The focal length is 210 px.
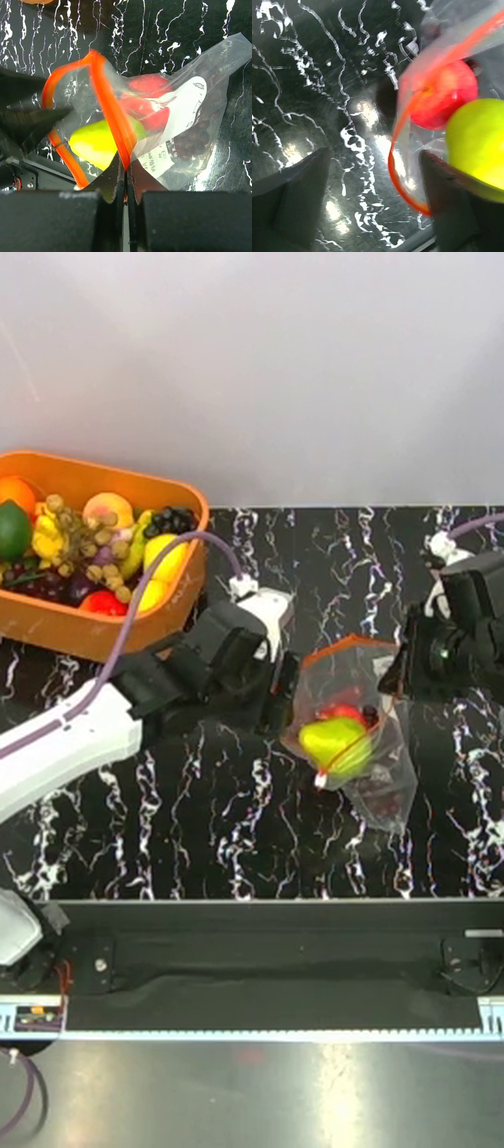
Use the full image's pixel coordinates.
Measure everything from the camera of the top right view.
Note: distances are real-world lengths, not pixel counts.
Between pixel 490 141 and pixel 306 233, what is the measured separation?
12.7 cm

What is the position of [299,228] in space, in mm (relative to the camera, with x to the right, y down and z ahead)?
(-34, 45, 92)

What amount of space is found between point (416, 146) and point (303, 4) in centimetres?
24.9

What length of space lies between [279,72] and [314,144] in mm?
106

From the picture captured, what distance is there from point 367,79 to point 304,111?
9.7 centimetres

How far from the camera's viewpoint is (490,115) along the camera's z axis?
156 mm

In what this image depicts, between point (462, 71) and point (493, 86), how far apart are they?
0.572 ft

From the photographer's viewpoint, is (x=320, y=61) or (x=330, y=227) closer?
(x=320, y=61)

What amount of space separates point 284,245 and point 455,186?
7.1 centimetres

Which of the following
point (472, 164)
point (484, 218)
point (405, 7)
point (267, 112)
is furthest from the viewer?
point (405, 7)

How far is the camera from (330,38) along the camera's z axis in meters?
0.29

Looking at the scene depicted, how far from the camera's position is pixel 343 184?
30.7 cm

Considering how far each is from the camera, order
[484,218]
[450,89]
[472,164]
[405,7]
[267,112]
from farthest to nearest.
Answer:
1. [405,7]
2. [267,112]
3. [450,89]
4. [472,164]
5. [484,218]

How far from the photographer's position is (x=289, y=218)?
0.08m

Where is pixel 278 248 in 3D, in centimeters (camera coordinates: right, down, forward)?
(-3.7, 4.5, 7.7)

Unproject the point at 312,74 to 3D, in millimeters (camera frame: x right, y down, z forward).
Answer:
(-88, -70, 286)

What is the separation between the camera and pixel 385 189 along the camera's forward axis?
31.9cm

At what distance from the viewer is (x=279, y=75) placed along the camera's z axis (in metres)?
0.28

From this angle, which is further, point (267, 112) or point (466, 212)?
point (267, 112)

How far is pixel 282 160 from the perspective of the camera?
289mm

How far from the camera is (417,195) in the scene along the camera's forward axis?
32.9cm

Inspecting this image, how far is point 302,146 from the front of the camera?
29.2 centimetres

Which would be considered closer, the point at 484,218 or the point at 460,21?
the point at 484,218
